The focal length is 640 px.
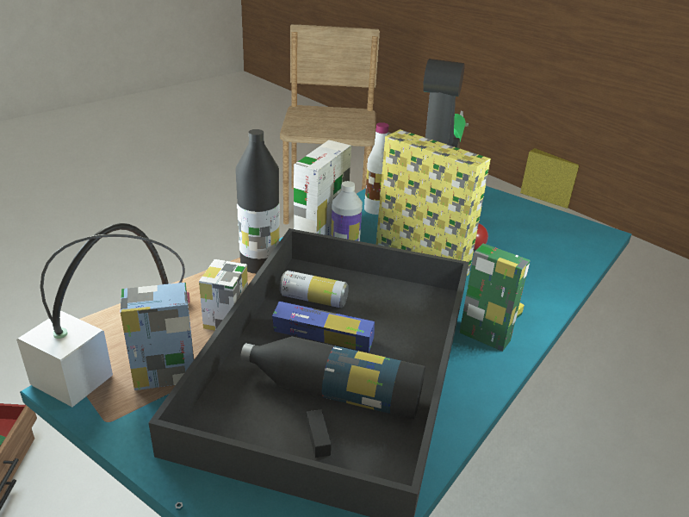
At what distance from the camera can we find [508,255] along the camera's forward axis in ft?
3.789

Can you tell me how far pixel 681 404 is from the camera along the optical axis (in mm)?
2217

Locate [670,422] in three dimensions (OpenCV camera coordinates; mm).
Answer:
(1091, 549, 2143)

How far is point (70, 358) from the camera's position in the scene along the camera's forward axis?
101.4 centimetres

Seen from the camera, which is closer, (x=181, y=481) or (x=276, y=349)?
(x=181, y=481)

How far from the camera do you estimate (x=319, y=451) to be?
979 millimetres

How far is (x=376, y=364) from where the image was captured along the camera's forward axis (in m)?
1.040

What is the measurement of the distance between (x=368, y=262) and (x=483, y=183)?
11.72 inches

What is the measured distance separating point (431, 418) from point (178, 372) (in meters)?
0.436

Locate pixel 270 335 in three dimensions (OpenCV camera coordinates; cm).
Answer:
(-14.2, 14.7, 122.5)

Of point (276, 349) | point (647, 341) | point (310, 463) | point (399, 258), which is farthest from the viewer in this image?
point (647, 341)

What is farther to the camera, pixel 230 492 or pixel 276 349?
pixel 276 349

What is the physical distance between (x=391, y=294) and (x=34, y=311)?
172.5 cm

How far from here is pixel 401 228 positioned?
143.5 centimetres

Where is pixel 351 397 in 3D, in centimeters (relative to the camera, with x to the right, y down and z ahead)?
(1.2, 22.6, 104.0)

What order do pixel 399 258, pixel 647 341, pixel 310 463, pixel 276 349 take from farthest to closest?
1. pixel 647 341
2. pixel 399 258
3. pixel 276 349
4. pixel 310 463

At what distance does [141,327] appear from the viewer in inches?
40.33

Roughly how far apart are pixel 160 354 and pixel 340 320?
32.8cm

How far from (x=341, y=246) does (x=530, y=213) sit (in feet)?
1.930

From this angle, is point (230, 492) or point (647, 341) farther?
point (647, 341)

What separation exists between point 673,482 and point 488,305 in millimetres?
1194

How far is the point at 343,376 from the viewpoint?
40.78 inches

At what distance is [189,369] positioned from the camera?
3.394ft
